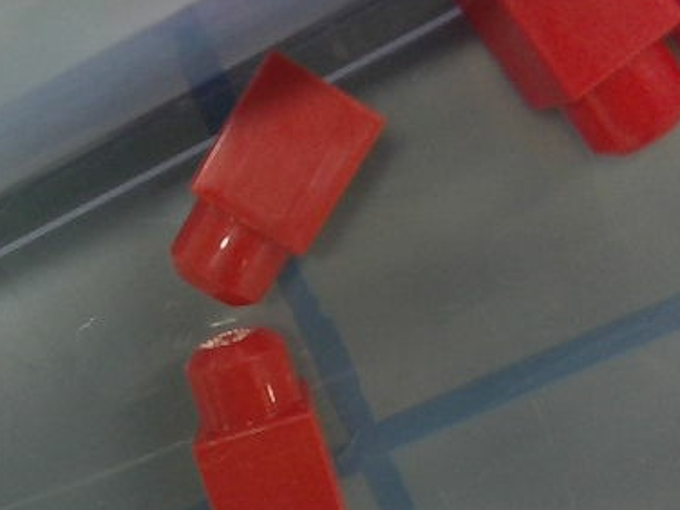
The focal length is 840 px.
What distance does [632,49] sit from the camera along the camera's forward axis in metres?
0.199

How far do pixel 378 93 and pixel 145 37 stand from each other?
8.0 centimetres

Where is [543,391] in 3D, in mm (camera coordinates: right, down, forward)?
(57, 39, 241)

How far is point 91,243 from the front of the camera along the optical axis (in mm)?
225

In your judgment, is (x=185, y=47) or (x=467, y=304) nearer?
(x=185, y=47)

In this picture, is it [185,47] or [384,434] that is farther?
[384,434]

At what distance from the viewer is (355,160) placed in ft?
0.634

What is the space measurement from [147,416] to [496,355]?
100mm

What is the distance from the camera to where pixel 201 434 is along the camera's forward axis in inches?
7.99

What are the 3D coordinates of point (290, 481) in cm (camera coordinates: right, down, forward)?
(-1.2, 5.4, 19.8)

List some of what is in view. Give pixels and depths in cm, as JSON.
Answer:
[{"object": "small glossy red plastic block", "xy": [268, 469], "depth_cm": 19.7}]

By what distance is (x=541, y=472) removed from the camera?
9.58 inches

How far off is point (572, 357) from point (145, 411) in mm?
121

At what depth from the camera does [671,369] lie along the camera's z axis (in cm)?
24.3

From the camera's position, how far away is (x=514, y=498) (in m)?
0.243

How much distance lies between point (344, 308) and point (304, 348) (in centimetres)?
1.6

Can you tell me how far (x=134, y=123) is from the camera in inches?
8.81
